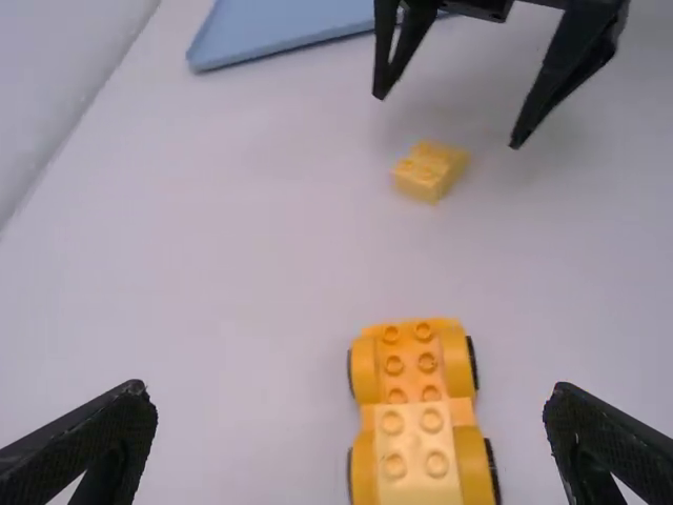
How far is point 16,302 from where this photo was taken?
33.3 cm

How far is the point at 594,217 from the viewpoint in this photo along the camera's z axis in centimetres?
24.5

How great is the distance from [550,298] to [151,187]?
341mm

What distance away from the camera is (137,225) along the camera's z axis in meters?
0.351

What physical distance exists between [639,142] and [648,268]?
0.101 metres

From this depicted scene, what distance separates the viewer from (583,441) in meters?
0.080

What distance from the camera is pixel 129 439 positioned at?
8.5 centimetres

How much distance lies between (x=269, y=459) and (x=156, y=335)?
0.122m

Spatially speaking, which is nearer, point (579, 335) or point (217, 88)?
point (579, 335)

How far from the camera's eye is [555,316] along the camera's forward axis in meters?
0.216

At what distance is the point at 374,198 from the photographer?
29.9 cm

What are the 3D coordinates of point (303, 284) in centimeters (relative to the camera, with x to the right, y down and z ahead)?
(-2.8, 1.8, 26.9)

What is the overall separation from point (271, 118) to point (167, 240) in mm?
155

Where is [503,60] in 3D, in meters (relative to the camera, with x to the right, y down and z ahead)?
(0.138, -0.172, 0.358)

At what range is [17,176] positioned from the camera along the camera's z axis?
0.447 m

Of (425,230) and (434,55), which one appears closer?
(425,230)

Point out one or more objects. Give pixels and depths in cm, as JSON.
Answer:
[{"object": "paler yellow block", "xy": [415, 458], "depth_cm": 15.9}]

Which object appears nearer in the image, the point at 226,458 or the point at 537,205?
the point at 226,458
